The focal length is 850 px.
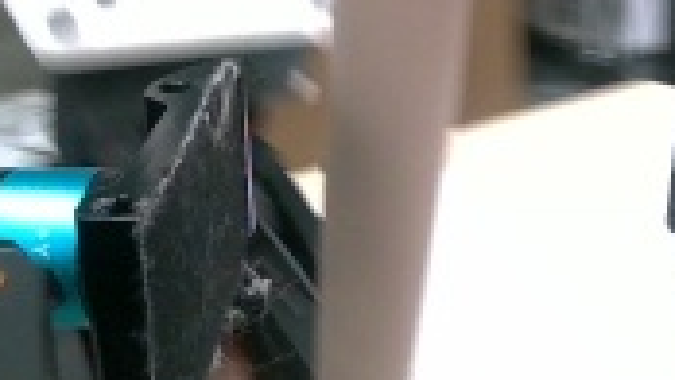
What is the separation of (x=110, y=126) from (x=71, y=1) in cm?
2.8

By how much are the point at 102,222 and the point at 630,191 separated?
0.58 m

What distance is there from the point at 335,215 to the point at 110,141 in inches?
3.34

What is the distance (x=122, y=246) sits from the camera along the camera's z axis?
72mm

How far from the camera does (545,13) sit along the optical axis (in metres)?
2.24

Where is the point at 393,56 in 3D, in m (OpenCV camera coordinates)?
(0.007, -0.017, 0.107)

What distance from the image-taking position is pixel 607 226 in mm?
567

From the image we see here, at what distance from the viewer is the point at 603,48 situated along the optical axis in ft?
6.69

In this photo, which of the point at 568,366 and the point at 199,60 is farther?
the point at 568,366

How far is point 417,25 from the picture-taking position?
10.5 centimetres

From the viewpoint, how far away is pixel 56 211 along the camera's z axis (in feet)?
0.26

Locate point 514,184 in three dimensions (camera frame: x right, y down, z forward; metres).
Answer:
(0.134, -0.006, 0.637)

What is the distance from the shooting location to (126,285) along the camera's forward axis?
0.07 meters

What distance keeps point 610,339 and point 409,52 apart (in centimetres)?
40.4

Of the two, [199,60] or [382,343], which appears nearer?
[382,343]

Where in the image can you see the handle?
(397, 71)

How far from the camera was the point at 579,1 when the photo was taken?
2.08 m
